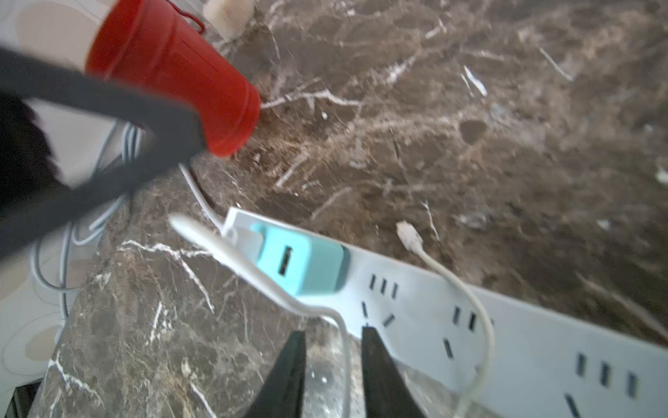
the red cup alignment move from the tool axis:
Left 130 millimeters, up 95 millimeters
sideways offset of the teal charger from fingertips:
Left 13 millimeters
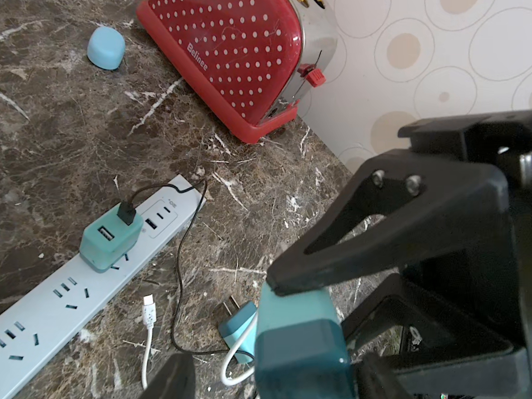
sideways offset of the strip from fingertips:
Left 173 millimeters
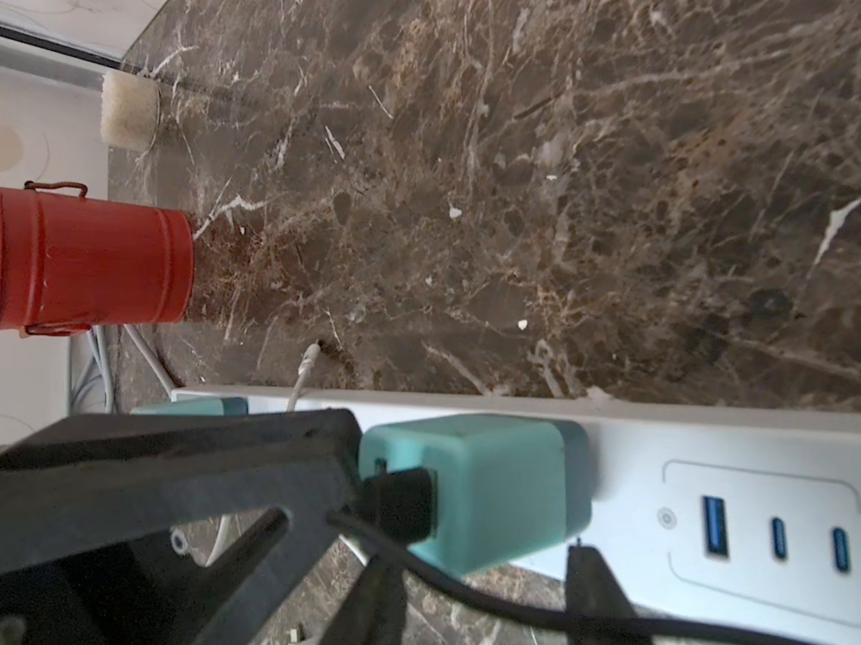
sideways offset of the black plug from fingertips:
Left 18 millimeters
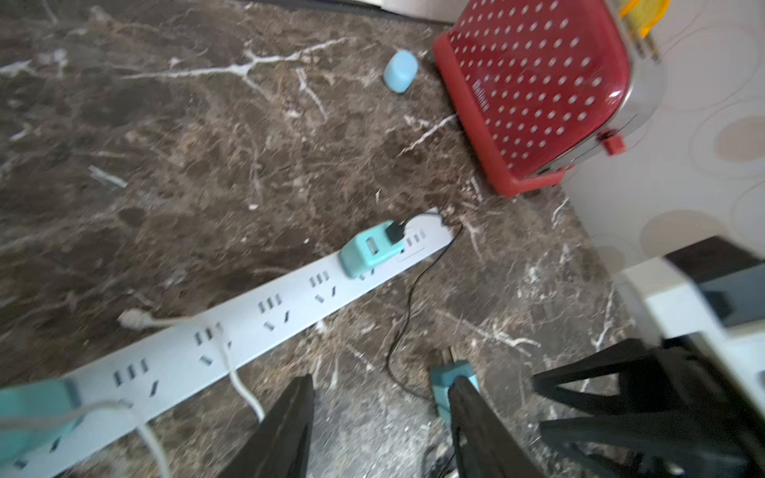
sideways offset of the red toaster from fingertips:
Right 193 millimeters
